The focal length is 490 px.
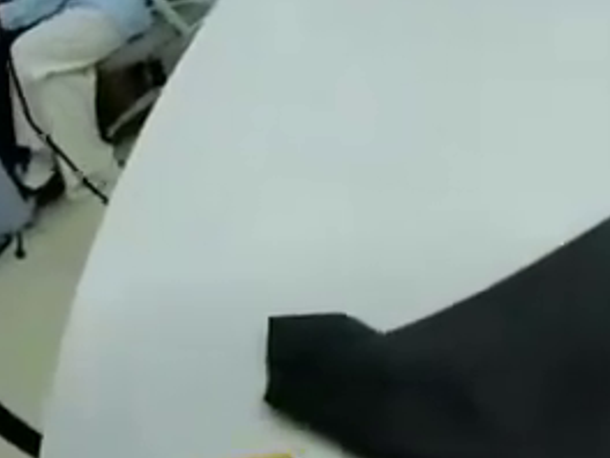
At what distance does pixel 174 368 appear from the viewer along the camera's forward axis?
21.7 centimetres

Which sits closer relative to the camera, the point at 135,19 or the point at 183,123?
the point at 183,123

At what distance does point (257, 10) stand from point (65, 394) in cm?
49.1

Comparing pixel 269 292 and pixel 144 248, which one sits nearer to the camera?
pixel 269 292

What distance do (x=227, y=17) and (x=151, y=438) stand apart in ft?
1.68

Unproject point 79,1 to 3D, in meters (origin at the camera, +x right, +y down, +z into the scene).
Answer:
(-0.859, -0.769, 1.478)

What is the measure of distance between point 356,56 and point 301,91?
68 mm

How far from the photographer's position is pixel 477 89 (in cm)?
32.5

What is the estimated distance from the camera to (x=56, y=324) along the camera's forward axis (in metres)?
1.42

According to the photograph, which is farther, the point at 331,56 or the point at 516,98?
the point at 331,56

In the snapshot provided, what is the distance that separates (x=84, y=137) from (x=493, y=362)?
72.67 inches

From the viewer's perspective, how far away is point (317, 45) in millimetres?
439

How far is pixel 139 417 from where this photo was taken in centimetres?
20.3

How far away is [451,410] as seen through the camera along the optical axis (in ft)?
0.55

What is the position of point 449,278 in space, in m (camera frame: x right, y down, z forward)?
(0.065, 0.023, 0.213)

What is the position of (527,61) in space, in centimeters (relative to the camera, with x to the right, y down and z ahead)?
(17.0, -13.7, 34.5)

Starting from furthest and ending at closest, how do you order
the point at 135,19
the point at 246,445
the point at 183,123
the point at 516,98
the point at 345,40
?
1. the point at 135,19
2. the point at 345,40
3. the point at 183,123
4. the point at 516,98
5. the point at 246,445

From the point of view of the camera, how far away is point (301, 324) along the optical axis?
0.659ft

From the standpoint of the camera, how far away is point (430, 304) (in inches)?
8.13

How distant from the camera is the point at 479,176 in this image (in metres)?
0.26

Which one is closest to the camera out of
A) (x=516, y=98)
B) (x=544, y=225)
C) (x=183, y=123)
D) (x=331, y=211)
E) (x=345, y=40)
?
(x=544, y=225)

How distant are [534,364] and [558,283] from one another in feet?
0.14

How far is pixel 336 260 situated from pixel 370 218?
0.104ft
